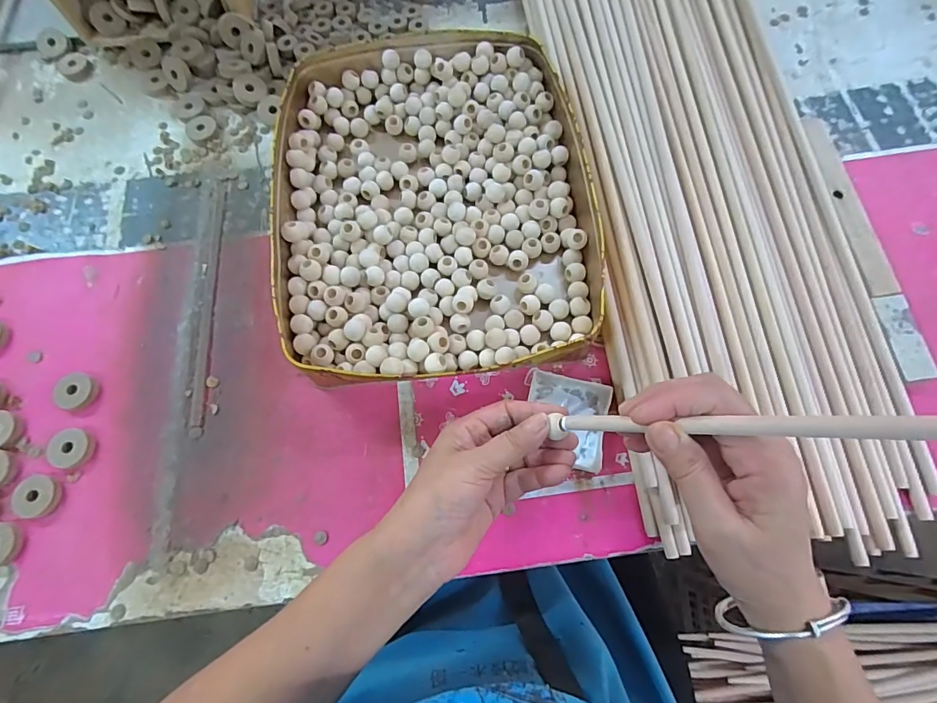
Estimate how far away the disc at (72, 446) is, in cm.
40.7
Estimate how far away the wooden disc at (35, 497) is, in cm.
39.7
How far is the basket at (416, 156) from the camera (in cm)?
46.0
